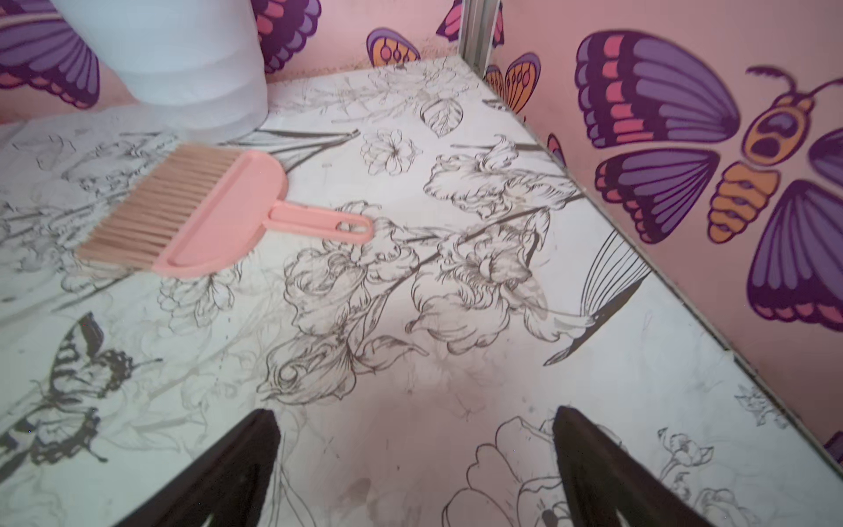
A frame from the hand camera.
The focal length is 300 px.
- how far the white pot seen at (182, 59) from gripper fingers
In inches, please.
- I'd put it at 10.8in.
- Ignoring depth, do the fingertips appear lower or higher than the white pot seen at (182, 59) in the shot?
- In the shot, the fingertips appear lower than the white pot seen at (182, 59).
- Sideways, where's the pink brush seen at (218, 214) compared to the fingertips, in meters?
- Maybe 0.147m left.
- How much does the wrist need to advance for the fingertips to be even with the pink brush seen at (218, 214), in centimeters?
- That'd be 14.7cm.
